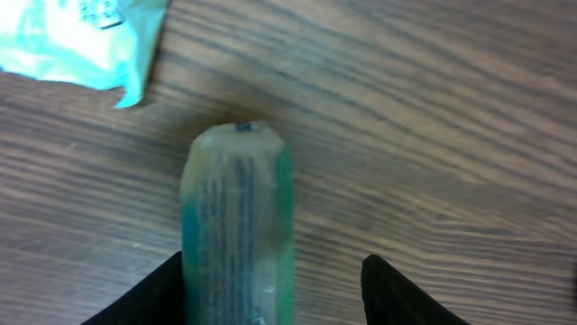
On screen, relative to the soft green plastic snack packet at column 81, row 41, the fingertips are lower.
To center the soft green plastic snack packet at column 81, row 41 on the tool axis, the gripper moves 2.4 in left and 2.7 in up.
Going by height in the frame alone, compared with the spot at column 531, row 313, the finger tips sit higher.
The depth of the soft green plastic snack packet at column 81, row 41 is 3.4 in.
